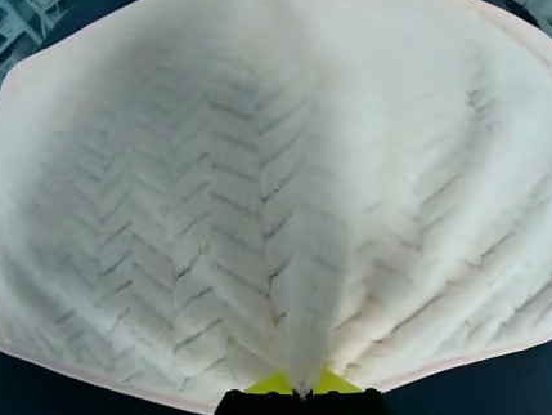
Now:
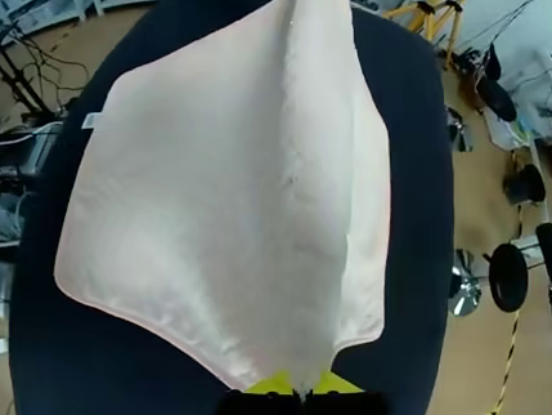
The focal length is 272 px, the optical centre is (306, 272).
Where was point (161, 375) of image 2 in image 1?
out of view
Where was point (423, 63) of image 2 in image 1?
out of view
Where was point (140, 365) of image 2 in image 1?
out of view
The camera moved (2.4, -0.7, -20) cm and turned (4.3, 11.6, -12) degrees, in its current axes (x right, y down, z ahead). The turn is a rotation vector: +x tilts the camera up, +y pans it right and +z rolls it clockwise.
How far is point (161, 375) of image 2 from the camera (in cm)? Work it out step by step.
In image 1: out of view, so can't triangulate
Depth by eye ≈ 28.7 cm
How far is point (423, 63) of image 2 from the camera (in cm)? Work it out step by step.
In image 1: out of view, so can't triangulate
Depth by eye ≈ 43.0 cm
